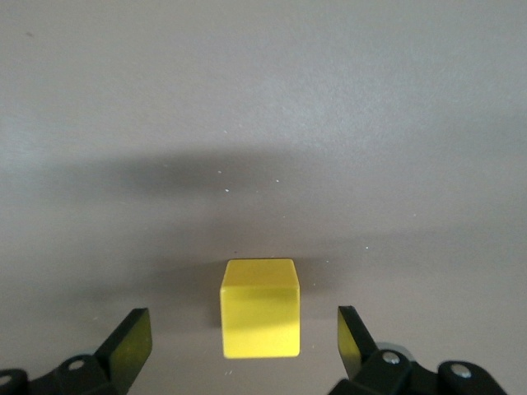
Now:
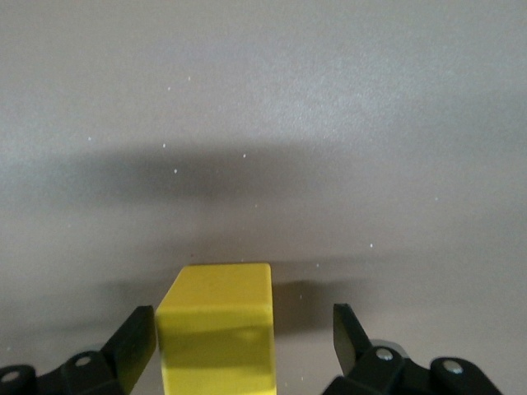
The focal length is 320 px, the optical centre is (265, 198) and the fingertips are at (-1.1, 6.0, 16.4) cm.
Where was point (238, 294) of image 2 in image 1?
[274, 276]
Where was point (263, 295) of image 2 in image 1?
[292, 280]
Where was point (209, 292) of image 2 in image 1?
[254, 277]
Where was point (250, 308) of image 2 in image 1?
[284, 287]
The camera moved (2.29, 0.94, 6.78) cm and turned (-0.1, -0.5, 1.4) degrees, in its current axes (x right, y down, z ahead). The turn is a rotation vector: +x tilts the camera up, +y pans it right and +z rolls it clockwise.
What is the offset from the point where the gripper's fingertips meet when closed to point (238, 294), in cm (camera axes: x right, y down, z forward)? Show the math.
Match in image 1: (274, 276)
Lens distortion: small
Corrected for the turn = (274, 276) rotated by (0.1, 0.5, -1.4) degrees = (279, 275)
Shift in x = 279 - 238 = 41 px
Pixels from centre = 279 - 265 = 14 px
Depth = (focal length × move right - pixels from centre × move ahead) / shift = (320 × 2.29 - 14 × 6.78) / 41 = (732.8 - 94.92) / 41 = 637.88 / 41 = 15.6 cm
Right of the camera = (x - centre x) × depth / focal length = (238 - 265) × 15.6 / 320 = -1.3 cm
Down from the camera = (y - centre y) × depth / focal length = (294 - 198) × 15.6 / 320 = 4.7 cm
Offset = (right, down, depth) - fingertips = (-1.3, 4.7, 15.6) - (-1.1, 6.0, 16.4) = (-0.2, -1.3, -0.8) cm
Is that point where the fingertips would close? maybe
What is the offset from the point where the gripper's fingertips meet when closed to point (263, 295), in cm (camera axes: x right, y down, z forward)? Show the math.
Match in image 1: (292, 280)
Lens distortion: small
Corrected for the turn = (292, 280) rotated by (0.1, 0.5, -1.4) degrees = (297, 279)
Shift in x = 297 - 263 = 34 px
Pixels from centre = 297 - 265 = 32 px
Depth = (focal length × move right - pixels from centre × move ahead) / shift = (320 × 2.29 - 32 × 6.78) / 34 = (732.8 - 216.96) / 34 = 515.84 / 34 = 15.2 cm
Right of the camera = (x - centre x) × depth / focal length = (263 - 265) × 15.2 / 320 = -0.1 cm
Down from the camera = (y - centre y) × depth / focal length = (295 - 198) × 15.2 / 320 = 4.6 cm
Offset = (right, down, depth) - fingertips = (-0.1, 4.6, 15.2) - (-1.1, 6.0, 16.4) = (1.0, -1.4, -1.2) cm
Is that point where the fingertips would close? maybe
